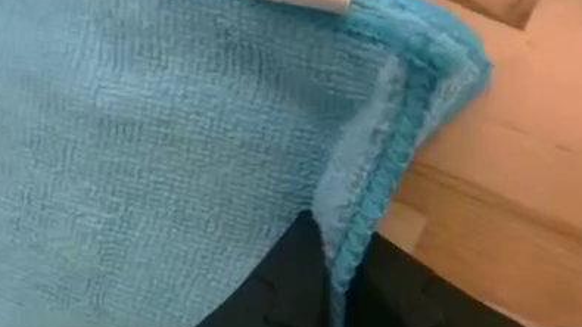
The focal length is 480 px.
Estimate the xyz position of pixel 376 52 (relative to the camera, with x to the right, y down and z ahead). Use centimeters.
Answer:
(1.7, -2.2, 9.5)

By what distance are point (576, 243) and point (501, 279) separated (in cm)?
1.7

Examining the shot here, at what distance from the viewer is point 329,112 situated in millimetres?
101

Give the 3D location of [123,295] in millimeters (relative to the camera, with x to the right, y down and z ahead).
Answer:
(-41, 32, 116)

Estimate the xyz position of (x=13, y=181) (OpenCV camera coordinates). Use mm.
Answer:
(-68, 4, 117)

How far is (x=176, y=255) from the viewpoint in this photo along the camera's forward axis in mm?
113

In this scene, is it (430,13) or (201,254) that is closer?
(430,13)

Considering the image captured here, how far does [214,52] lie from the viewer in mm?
104

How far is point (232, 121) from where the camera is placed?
0.346 feet

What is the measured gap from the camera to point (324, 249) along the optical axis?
3.52 inches

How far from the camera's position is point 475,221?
3.99 inches

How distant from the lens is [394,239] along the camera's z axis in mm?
105

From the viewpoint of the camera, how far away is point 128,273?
4.55 inches

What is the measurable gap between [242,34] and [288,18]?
1.1 centimetres

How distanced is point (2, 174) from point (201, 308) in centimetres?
5.9

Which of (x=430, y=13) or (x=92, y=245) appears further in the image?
(x=92, y=245)

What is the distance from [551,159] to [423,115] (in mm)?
30

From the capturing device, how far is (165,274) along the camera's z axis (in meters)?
0.114

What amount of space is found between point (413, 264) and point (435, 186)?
2.8 centimetres

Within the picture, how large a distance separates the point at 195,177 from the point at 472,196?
0.201ft
